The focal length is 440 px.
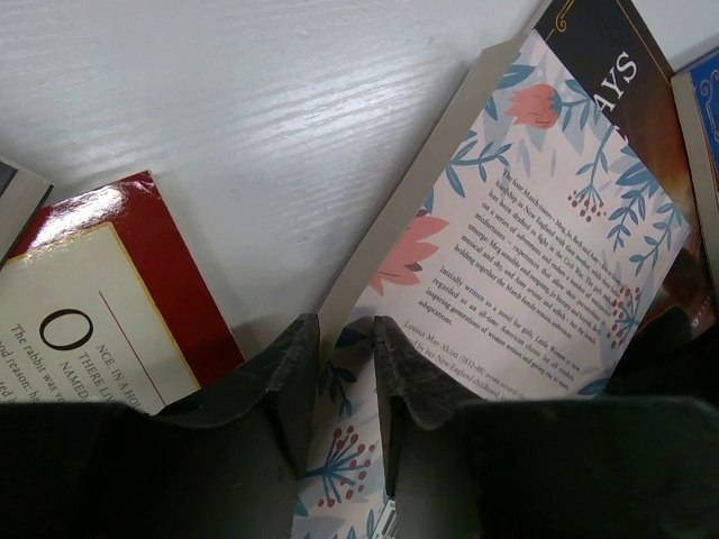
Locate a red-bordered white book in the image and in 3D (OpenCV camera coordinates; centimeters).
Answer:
(102,314), at (-7.7, 1.2, 13.0)

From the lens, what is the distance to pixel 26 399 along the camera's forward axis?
0.13m

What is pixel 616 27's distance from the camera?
19.5 cm

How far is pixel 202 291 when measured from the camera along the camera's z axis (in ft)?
0.46

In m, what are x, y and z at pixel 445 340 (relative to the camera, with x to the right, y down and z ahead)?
(0.029, 0.023, 0.153)

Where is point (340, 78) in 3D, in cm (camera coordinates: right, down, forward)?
(-0.8, -7.2, 16.0)

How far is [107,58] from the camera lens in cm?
13.3

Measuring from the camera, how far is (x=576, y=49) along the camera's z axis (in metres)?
0.19

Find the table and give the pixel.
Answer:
(225, 113)

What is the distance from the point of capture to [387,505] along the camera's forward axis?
15.2 cm

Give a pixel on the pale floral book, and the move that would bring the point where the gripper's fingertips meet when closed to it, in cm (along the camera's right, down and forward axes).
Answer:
[539,247], offset (7.3, -2.7, 1.5)

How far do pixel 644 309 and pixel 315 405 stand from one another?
155 millimetres

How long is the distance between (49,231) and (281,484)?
9.7cm

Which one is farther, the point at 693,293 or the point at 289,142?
the point at 693,293

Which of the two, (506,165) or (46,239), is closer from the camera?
(46,239)

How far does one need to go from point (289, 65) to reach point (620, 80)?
0.15m

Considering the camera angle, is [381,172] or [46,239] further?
[381,172]

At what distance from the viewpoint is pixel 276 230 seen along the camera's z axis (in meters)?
0.16

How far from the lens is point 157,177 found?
0.14 m
